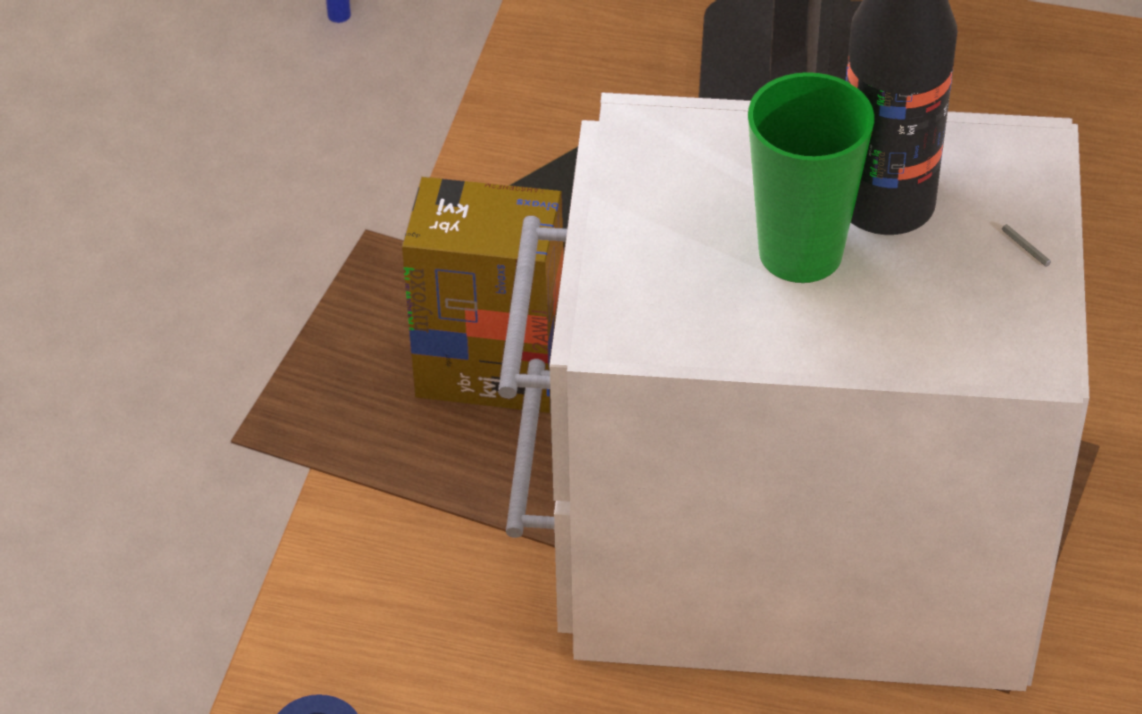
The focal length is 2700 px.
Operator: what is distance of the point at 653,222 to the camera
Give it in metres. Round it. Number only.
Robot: 1.6
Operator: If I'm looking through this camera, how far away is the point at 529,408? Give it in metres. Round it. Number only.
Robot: 1.8
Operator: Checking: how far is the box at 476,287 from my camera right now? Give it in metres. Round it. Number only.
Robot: 1.8
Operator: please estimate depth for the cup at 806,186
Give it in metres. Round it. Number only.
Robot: 1.5
